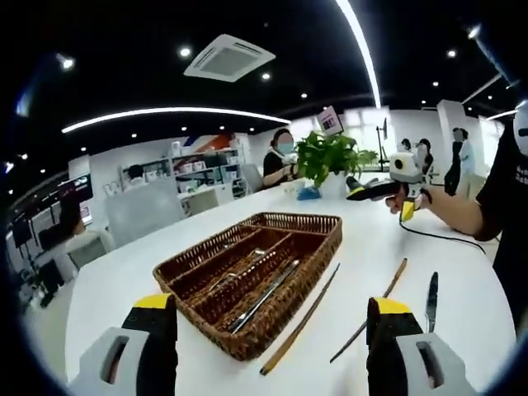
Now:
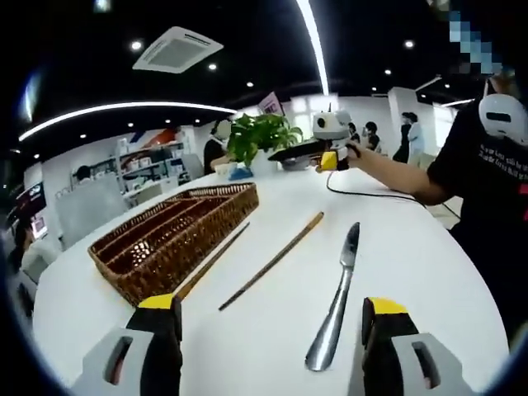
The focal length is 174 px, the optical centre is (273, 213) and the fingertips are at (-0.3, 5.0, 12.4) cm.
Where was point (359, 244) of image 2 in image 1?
[438, 295]
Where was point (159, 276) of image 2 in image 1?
[267, 331]
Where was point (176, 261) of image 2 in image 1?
[284, 313]
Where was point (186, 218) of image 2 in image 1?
[274, 253]
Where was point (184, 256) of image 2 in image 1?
[289, 306]
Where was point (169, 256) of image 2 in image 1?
[280, 311]
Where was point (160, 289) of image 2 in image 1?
[265, 341]
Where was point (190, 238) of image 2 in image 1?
[297, 289]
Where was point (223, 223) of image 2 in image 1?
[318, 265]
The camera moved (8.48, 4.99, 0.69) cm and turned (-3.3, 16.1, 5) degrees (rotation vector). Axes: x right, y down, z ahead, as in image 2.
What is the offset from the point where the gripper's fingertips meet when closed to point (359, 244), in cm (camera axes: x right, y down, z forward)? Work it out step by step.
Match in image 1: (438, 295)
Lens distortion: too large to triangulate
Depth by eye ≈ 20.5 cm
Right of the camera ≈ 11.2 cm
Down from the camera ≈ 4.0 cm
From the fingertips = (right, down, depth) − fingertips = (11.2, 4.0, 20.5) − (-0.3, 5.0, 12.4) = (11.5, -1.0, 8.1) cm
Is that point where the fingertips would close? no
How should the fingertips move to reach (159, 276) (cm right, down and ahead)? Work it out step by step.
Match in image 1: (267, 331)
Lens distortion: too large to triangulate
Depth by eye ≈ 15.3 cm
Right of the camera ≈ -12.6 cm
Down from the camera ≈ 6.9 cm
From the fingertips = (right, down, depth) − fingertips = (-12.6, 6.9, 15.3) − (-0.3, 5.0, 12.4) = (-12.3, 1.9, 2.9) cm
Is that point where the fingertips would close? no
